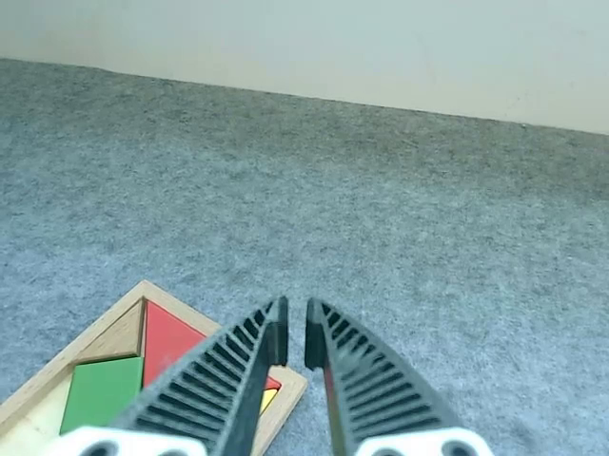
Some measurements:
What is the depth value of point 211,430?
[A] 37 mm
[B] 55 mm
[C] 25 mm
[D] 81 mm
D
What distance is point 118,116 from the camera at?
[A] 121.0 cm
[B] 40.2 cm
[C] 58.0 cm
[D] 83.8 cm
B
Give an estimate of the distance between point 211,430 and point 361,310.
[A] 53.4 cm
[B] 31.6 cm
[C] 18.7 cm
C
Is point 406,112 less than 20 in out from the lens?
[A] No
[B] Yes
B
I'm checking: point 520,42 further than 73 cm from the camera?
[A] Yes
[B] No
B
